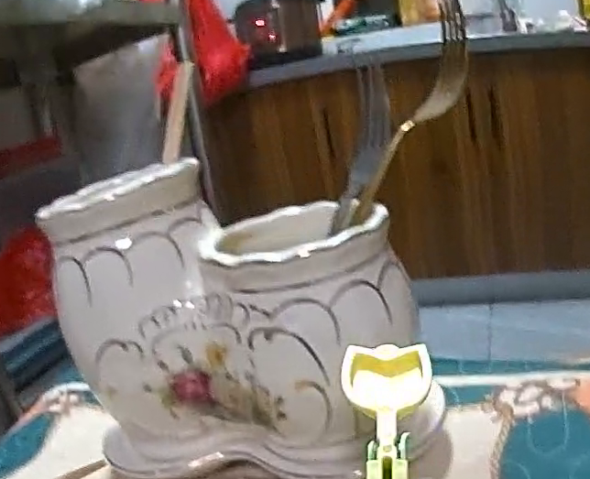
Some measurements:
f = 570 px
Could you work out the distance between the point at (552, 224) and the point at (256, 77), in m? Number only. Answer: 0.948
Work out how far the point at (5, 126) is from the camera's viewpoint. (Unit: m) Number only. Answer: 0.971
How far is the point at (450, 295) away from the point at (5, 126), in m? Number only. Answer: 1.280
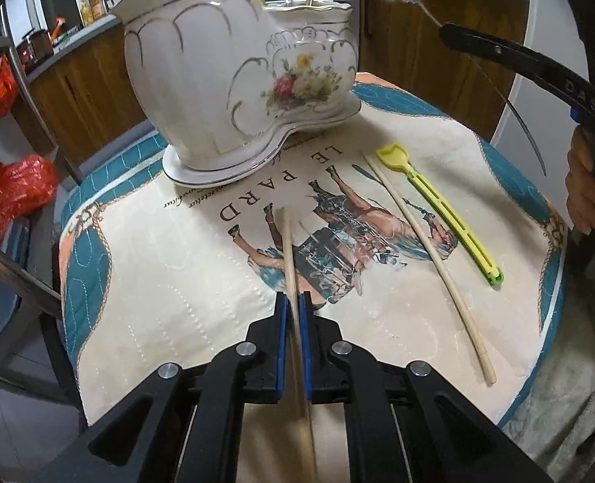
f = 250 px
Could you work out the distance between the point at (145, 243) and the point at (210, 176), in m? Number only. Answer: 0.067
Work out how far the point at (210, 176) is from the camera's viewpoint. (Unit: m) Number only. Answer: 0.158
How far is the point at (355, 143) away from the point at (132, 182), in m? Number only. Answer: 0.202
